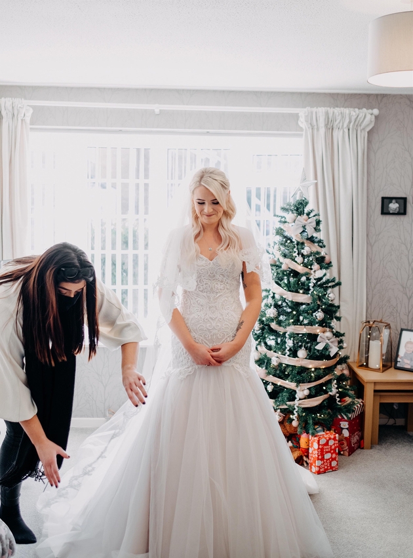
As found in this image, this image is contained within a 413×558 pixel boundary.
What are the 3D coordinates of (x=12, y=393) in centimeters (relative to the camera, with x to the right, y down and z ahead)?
(-69, 41, 164)

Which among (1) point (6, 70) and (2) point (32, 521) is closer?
(2) point (32, 521)

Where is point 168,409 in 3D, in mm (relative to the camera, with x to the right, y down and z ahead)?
(-171, 580, 2068)

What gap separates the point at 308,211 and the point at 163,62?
142cm

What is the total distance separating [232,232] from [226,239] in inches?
2.2

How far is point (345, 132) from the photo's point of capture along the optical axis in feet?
12.1

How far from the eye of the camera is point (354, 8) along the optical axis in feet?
7.72

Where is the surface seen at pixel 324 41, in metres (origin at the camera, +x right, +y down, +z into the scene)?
(0.70, -1.41, 2.77)

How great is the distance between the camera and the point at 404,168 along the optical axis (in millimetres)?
3807

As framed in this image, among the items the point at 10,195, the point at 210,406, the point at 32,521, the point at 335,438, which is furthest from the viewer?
the point at 10,195

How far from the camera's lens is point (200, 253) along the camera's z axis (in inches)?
87.7

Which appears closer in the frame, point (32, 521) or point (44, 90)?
point (32, 521)

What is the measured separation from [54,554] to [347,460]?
2.04 m

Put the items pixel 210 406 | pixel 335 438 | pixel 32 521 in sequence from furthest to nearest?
pixel 335 438 → pixel 32 521 → pixel 210 406

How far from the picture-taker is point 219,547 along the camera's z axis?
1.92 m

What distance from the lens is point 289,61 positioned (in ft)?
10.2

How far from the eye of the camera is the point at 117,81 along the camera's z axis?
357 cm

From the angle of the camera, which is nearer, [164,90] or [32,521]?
[32,521]

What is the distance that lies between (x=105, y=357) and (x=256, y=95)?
2473 millimetres

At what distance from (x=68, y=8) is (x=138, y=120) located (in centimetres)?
136

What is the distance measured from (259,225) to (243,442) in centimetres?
238

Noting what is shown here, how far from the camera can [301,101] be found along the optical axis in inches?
149

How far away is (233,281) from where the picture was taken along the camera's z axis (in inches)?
88.6
